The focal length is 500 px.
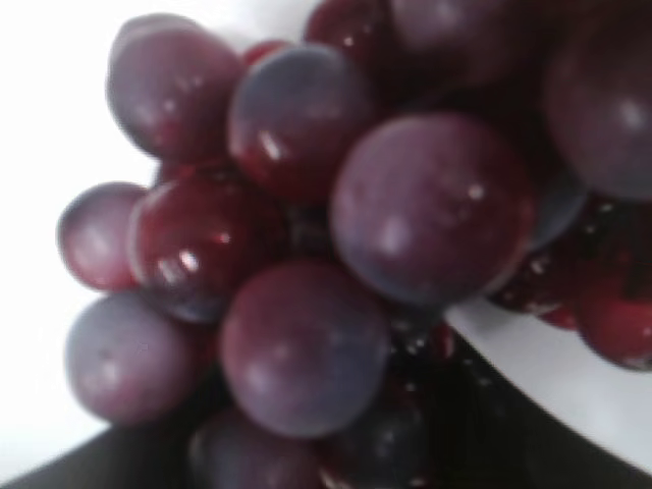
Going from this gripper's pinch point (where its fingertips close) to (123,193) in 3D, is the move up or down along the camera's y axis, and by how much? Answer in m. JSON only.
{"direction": "up", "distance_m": 0.039}

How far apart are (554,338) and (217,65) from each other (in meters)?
0.099

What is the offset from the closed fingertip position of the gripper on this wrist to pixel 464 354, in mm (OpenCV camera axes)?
(25, -7, -19)

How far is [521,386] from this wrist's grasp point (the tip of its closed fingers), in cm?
4.7

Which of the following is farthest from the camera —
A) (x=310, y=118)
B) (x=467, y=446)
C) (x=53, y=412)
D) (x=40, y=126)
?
(x=53, y=412)

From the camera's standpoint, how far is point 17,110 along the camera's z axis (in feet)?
0.351

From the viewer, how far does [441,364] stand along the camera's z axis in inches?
3.88

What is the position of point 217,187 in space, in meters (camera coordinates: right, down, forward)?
(-0.016, -0.006, 0.071)

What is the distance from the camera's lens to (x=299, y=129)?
0.064 metres

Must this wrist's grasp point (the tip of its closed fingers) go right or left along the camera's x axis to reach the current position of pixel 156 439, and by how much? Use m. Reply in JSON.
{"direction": "left", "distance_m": 0.027}

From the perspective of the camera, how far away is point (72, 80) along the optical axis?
0.344 feet

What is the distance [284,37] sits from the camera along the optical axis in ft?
0.333

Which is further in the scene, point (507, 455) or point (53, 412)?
point (53, 412)

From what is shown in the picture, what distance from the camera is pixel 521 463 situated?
0.220 feet

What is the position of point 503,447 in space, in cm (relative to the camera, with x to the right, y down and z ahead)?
(2.5, 3.1, 7.2)

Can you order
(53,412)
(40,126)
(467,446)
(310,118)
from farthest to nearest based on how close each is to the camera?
(53,412), (40,126), (467,446), (310,118)

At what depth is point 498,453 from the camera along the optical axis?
0.240ft

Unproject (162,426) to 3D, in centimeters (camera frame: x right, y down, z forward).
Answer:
(-2.5, 3.0, 7.6)

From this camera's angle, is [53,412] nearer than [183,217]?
No

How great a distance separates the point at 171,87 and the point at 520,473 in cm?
7.1

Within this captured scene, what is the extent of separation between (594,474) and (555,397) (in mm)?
68

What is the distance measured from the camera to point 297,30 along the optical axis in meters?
0.101

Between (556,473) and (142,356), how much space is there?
2.28 inches

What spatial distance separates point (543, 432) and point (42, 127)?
4.40 inches

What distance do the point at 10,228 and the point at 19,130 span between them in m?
0.023

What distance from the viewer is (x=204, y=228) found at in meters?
0.068

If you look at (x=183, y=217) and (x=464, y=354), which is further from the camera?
(x=464, y=354)
